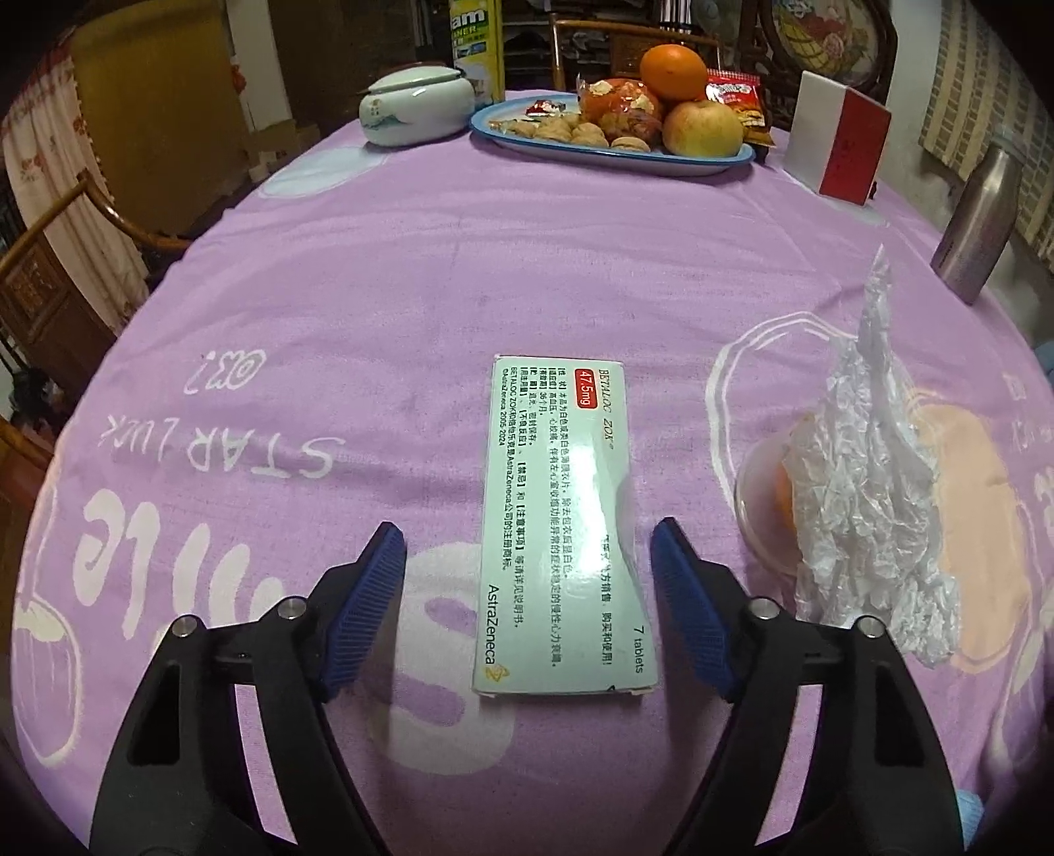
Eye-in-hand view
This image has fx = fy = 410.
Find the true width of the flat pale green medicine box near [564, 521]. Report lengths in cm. 5 cm
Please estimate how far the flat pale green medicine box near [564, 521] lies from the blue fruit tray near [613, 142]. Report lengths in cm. 32 cm
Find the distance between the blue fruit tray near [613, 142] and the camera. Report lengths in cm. 29 cm
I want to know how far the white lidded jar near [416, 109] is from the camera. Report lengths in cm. 32 cm
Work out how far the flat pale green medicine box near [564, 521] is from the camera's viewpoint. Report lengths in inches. 5 in
